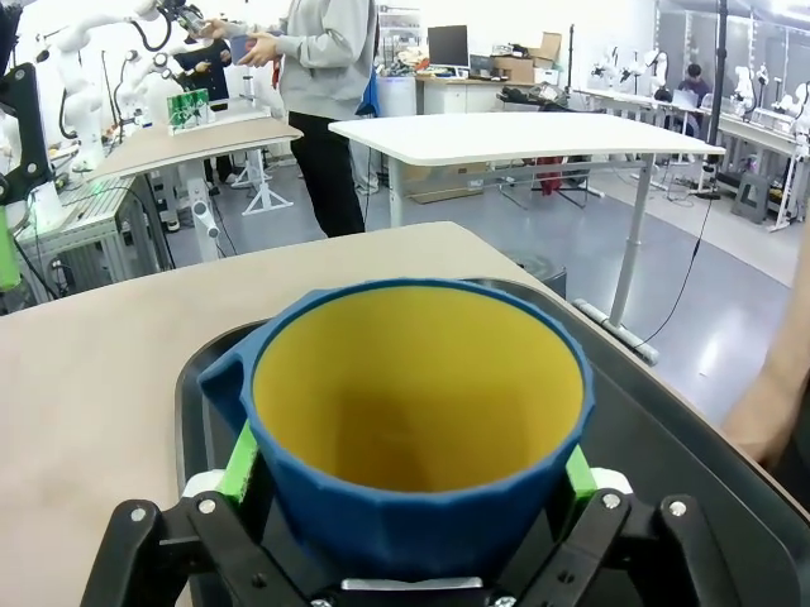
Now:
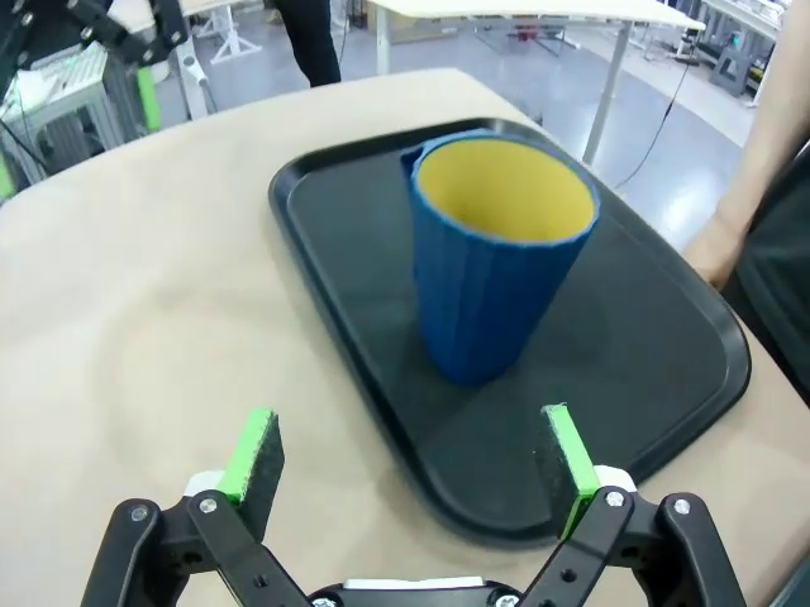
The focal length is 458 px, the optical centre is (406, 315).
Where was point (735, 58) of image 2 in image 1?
[755, 183]
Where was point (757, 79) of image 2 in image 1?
[777, 200]
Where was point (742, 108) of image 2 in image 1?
[765, 234]
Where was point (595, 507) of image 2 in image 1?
on the gripper
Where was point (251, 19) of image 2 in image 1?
[284, 173]
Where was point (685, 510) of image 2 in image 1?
on the gripper
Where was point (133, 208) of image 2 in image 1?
[60, 368]
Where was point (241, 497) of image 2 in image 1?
on the gripper
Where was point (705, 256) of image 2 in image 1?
[752, 427]
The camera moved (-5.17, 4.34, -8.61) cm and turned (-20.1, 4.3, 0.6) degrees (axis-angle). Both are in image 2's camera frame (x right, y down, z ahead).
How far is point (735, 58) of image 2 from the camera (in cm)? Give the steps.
Match in image 1: (755, 183)
Lens distortion: too large to triangulate
Depth ≈ 293.6 cm
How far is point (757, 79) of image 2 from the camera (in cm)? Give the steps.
Match in image 1: (777, 200)
Lens distortion: too large to triangulate
Depth ≈ 304.3 cm
